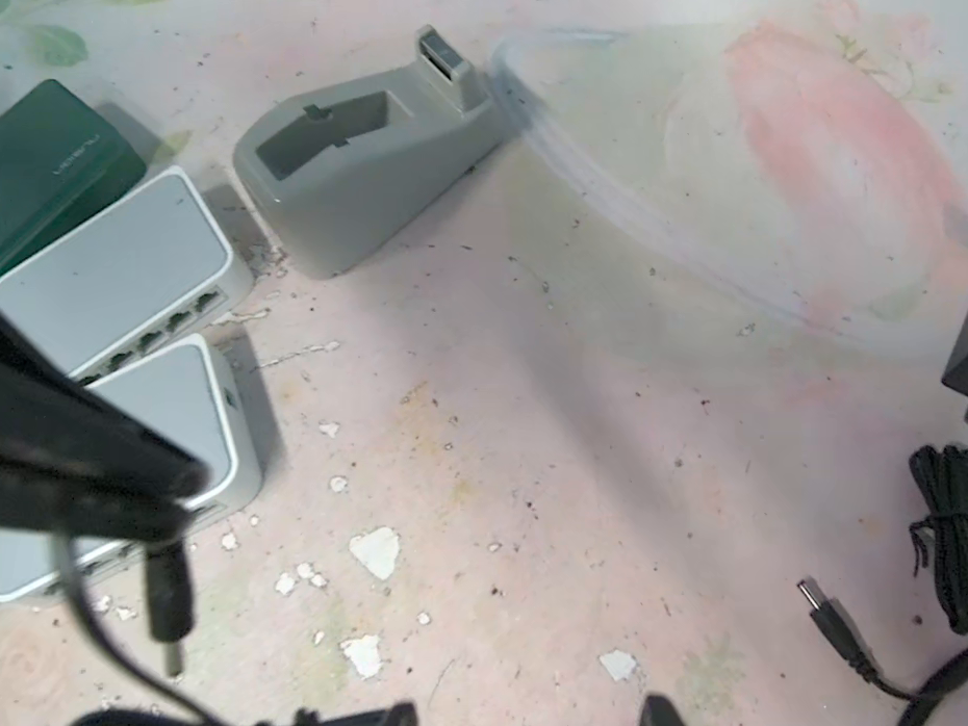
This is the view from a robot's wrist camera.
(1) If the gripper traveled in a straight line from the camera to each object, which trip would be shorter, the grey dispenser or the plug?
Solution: The plug
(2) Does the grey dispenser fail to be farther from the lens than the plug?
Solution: No
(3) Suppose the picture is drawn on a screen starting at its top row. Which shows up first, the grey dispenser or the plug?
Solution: The grey dispenser
